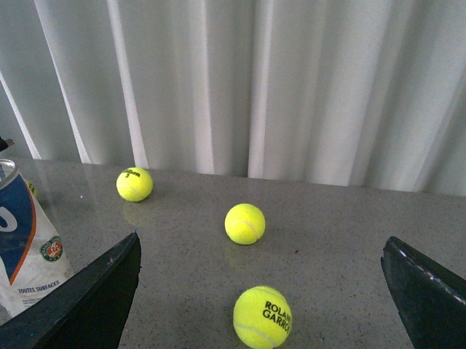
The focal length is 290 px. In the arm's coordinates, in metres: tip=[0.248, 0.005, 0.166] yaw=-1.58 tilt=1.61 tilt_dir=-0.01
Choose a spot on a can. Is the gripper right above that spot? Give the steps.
Can: at (25, 248)
Where the gripper would land: below the image
Gap right in the image ≈ -0.190 m
Gap up in the image ≈ 0.111 m
Image right, in the arm's axes = (cos(yaw), sin(yaw)) = (cos(-1.58), sin(-1.58)) = (-0.009, -1.000)
Image up, in the arm's axes = (-sin(yaw), cos(yaw)) = (1.000, -0.009)
Move = gap right · image right + gap up · image up = -0.190 · (-0.009, -1.000) + 0.111 · (1.000, -0.009) = (0.113, 0.189) m
Goal = tip + move = (0.248, 0.005) + (0.113, 0.189) = (0.361, 0.194) m
Distance to move = √(0.113² + 0.189²) = 0.220 m
Lined up (within 0.02 m)? 0.220 ≥ 0.02, so no
